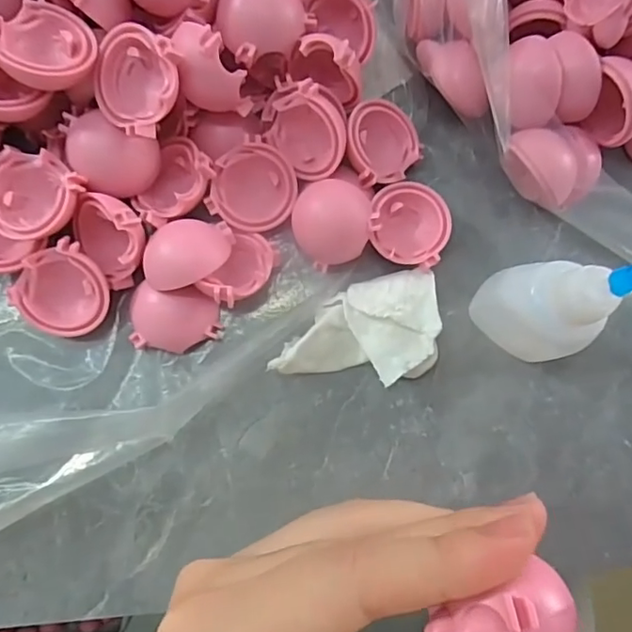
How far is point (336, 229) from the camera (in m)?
0.189
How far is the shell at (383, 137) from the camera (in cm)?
20.0
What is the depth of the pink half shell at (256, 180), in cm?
19.4
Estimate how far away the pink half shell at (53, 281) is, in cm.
18.4
